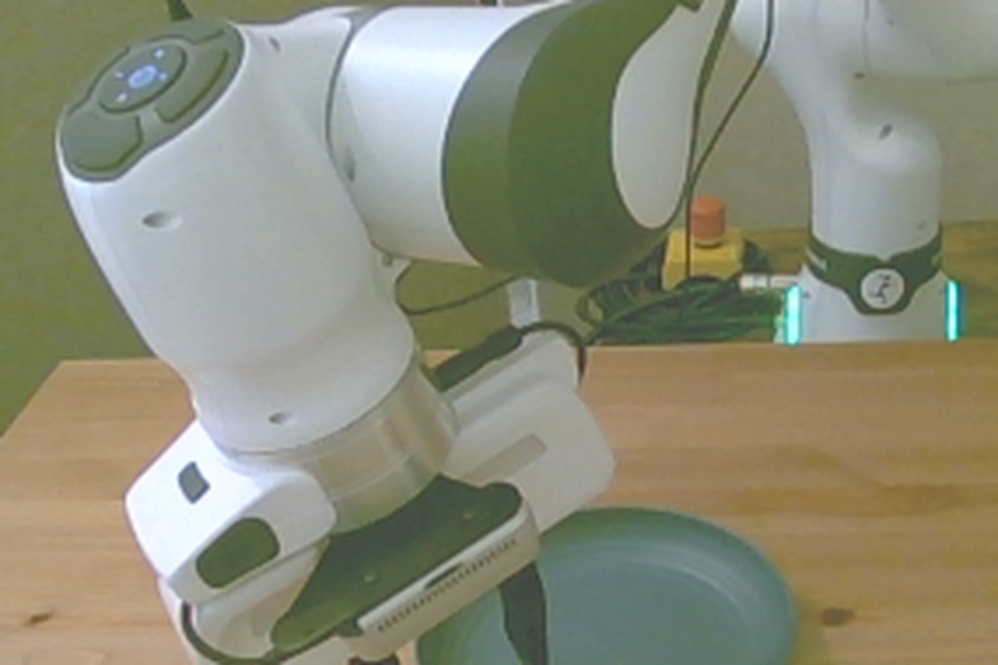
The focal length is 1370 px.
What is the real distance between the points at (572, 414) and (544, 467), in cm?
2.7
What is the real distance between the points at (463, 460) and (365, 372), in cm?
8.6
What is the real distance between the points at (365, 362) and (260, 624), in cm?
13.1
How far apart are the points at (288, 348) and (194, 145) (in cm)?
7.8
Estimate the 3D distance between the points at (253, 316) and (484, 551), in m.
0.180
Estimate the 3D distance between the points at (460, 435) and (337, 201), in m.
0.123
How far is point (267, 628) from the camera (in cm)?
55.9
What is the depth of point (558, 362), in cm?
59.3
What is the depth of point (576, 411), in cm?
59.3
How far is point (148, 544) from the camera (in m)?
0.520
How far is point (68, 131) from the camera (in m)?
0.442
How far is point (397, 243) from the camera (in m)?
0.517
